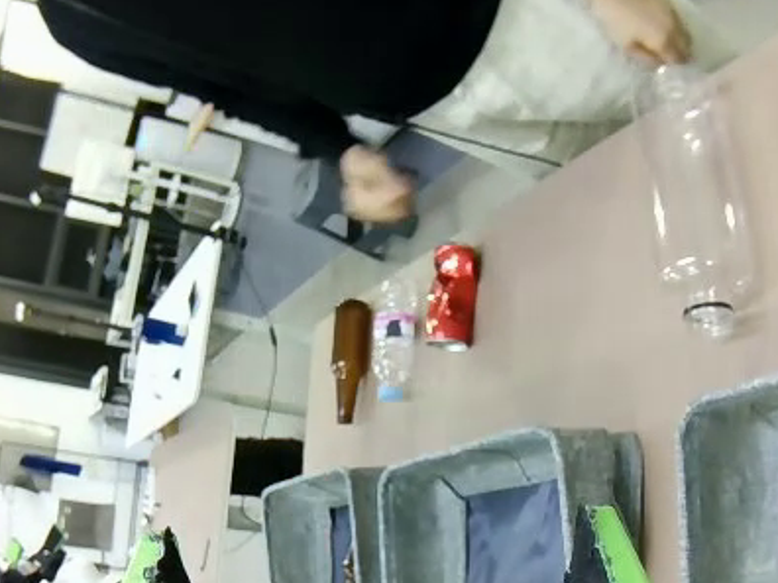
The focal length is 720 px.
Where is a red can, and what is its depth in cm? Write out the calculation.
Position in the image: (454, 295)
Endpoints: (447, 348), (457, 244)
Apparent span = √((457 − 447)² + (348 − 244)²) = 104 px
Physical span ≈ 12.8 cm
Depth = focal length × physical span / apparent span = 720 × 12.8 / 104 = 88.6 cm
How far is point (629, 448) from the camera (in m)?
0.601
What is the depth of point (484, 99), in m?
0.854
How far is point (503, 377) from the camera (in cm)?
79.6
